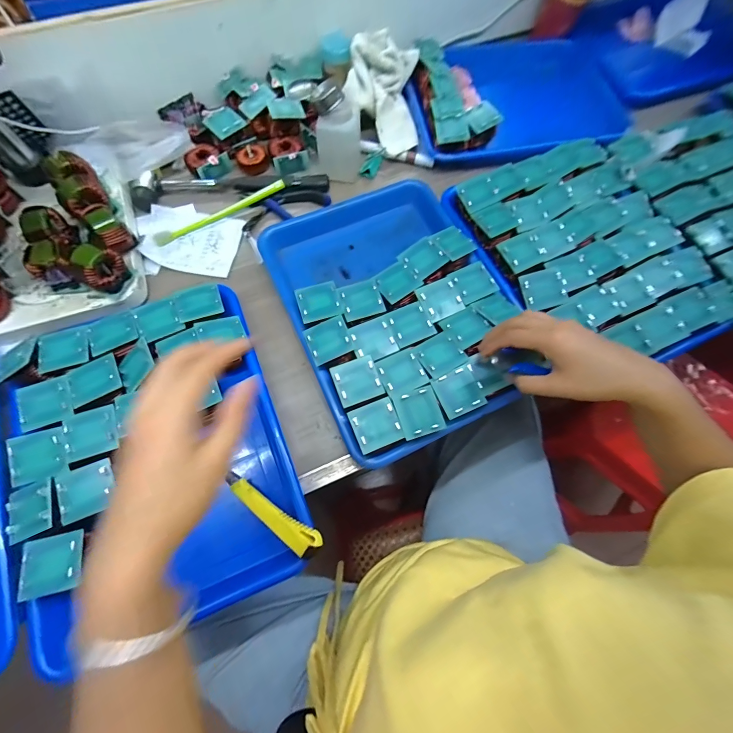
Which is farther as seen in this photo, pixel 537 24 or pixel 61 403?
pixel 537 24

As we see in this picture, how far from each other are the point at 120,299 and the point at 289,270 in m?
0.20

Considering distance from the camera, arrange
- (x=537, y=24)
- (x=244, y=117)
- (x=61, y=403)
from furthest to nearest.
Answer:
(x=537, y=24), (x=244, y=117), (x=61, y=403)

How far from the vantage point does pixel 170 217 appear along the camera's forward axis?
0.47m

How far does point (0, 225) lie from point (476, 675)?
0.65 meters

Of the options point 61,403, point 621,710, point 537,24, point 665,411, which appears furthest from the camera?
point 537,24

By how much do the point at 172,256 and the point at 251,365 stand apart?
0.696ft

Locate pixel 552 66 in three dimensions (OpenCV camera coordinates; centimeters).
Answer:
(39.0, -63.0, 70.9)

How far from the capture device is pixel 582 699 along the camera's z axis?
15.2 centimetres

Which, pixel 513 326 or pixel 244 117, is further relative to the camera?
pixel 244 117

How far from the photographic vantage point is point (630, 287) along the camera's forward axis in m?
0.40

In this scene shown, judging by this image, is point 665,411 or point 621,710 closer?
point 621,710

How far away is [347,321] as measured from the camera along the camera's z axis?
0.38m

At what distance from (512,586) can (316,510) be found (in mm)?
579

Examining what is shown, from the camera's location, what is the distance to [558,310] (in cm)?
41.0

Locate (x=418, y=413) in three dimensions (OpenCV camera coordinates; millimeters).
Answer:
(53, 48, 342)

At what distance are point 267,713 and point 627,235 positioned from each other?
74.7 cm

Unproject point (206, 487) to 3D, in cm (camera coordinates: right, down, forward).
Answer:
(-9.3, 7.1, 19.7)

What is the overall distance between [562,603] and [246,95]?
2.210 ft

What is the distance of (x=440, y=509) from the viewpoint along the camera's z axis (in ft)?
1.65

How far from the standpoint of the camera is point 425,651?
0.628 ft

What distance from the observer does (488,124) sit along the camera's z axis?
50.5 cm

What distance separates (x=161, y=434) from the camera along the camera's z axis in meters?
0.19
